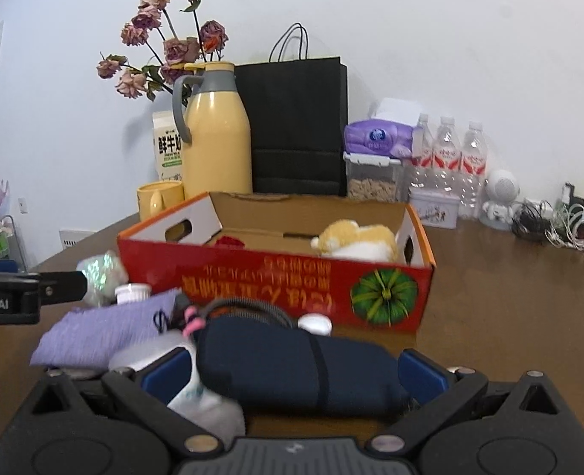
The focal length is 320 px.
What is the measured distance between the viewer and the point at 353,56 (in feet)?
2.101

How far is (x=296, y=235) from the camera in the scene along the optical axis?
51.1cm

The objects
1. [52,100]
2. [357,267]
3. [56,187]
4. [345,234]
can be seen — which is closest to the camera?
[357,267]

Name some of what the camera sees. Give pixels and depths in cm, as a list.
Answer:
- navy pouch (299, 368): 16.8 cm

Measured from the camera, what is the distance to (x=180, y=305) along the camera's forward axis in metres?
0.252

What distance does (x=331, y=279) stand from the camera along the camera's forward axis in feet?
0.882

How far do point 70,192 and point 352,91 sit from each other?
1.122m

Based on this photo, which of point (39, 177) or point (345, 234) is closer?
point (345, 234)

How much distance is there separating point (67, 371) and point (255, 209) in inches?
14.61

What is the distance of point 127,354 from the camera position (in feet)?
0.598

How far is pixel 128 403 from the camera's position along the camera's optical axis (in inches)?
2.46

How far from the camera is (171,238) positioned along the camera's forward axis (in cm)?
41.6

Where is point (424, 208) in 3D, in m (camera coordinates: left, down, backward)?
(-0.258, -0.062, -0.582)

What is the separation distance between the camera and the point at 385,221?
0.464m

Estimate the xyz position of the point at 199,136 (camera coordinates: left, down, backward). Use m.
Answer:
(0.166, -0.186, -0.540)

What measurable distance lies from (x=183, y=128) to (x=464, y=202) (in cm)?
59.5

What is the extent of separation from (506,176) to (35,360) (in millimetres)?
822

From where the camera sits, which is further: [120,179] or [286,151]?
[120,179]
